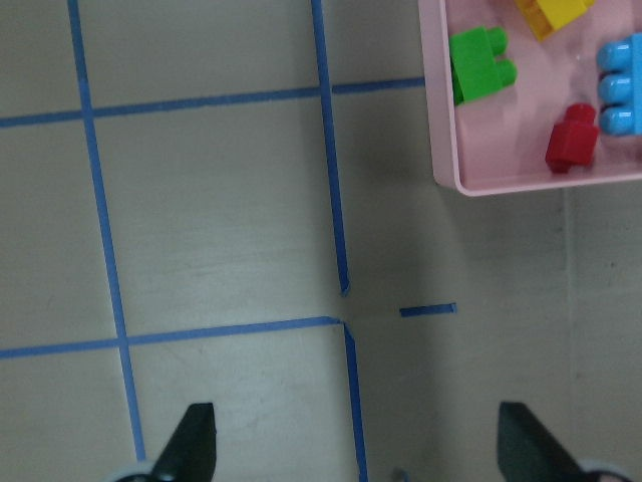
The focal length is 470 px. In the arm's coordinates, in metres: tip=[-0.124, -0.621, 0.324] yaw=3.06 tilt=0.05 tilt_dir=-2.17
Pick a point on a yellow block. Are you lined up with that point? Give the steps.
Yellow block: at (547, 15)
Spot straight below the gripper: (329, 277)
Error right in the picture ≈ 0.205 m
Error up in the picture ≈ 0.246 m
Picture right, in the arm's axes = (cos(yaw), sin(yaw)) = (cos(3.06), sin(3.06)) = (-0.997, 0.082)
Picture up, in the arm's axes = (-sin(yaw), cos(yaw)) = (-0.082, -0.997)
Move = error right × picture right + error up × picture up = 0.205 × (-0.997, 0.082) + 0.246 × (-0.082, -0.997) = (-0.225, -0.228) m
Goal = tip + move = (-0.124, -0.621) + (-0.225, -0.228) = (-0.349, -0.849) m
Distance to move = √((-0.225)² + (-0.228)²) = 0.320 m
Lined up (within 0.02 m)? 0.320 ≥ 0.02, so no
